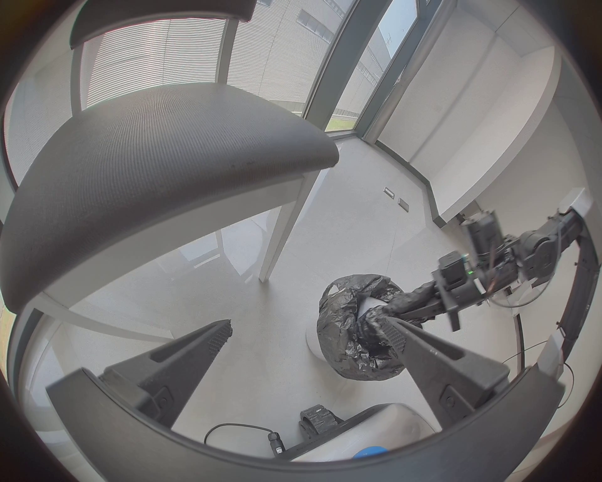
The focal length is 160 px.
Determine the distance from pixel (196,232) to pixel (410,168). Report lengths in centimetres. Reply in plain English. distance from pixel (196,232) to pixel (410,168) is roughly 280.3cm
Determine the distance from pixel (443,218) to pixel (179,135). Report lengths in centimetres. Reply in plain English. distance from pixel (443,218) to pixel (179,135) is roughly 191.3cm
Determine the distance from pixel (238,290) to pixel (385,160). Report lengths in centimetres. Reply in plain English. distance from pixel (238,290) to pixel (385,160) is roughly 226.3cm
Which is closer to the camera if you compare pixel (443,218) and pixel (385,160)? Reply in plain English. Looking at pixel (443,218) and pixel (385,160), what sits nearer the lens is pixel (443,218).
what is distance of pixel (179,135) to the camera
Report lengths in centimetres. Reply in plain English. Pixel (179,135) sits 9.2cm from the camera.
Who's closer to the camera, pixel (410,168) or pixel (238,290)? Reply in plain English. Between pixel (410,168) and pixel (238,290), the lens is nearest to pixel (238,290).
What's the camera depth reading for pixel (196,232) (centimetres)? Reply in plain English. Measured from the camera, pixel (196,232) is 14.9cm away.
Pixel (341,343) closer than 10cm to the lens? No
